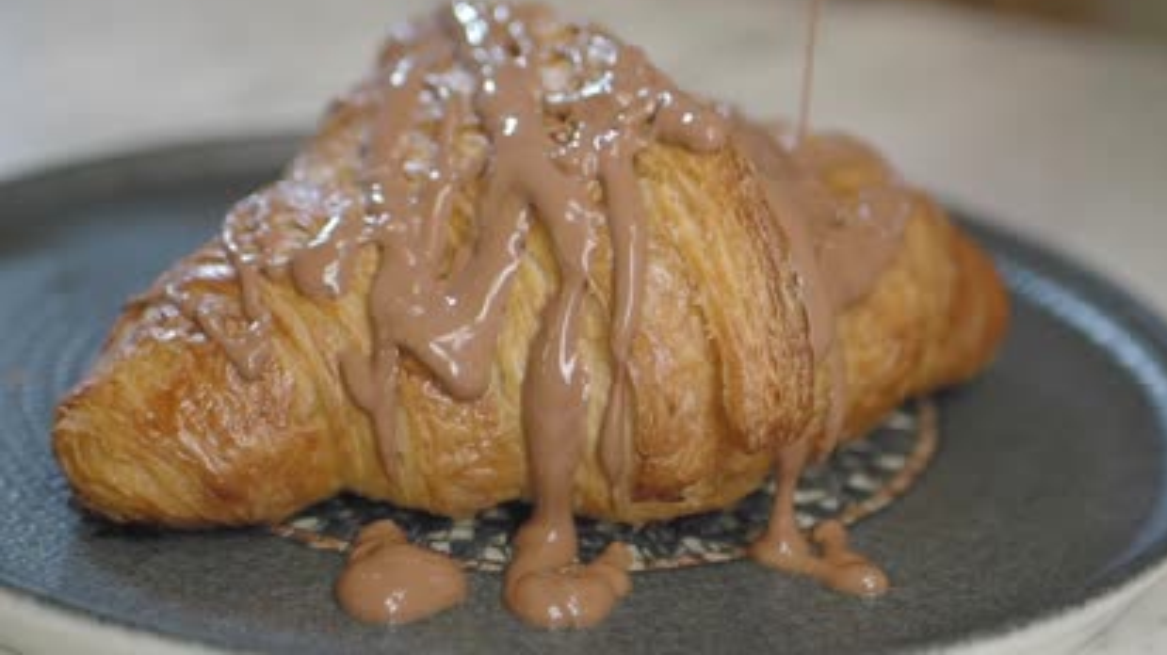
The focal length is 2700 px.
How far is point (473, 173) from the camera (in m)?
0.466
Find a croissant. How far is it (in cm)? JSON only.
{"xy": [529, 297], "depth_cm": 45.8}
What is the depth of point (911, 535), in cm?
46.8
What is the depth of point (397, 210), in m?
0.465
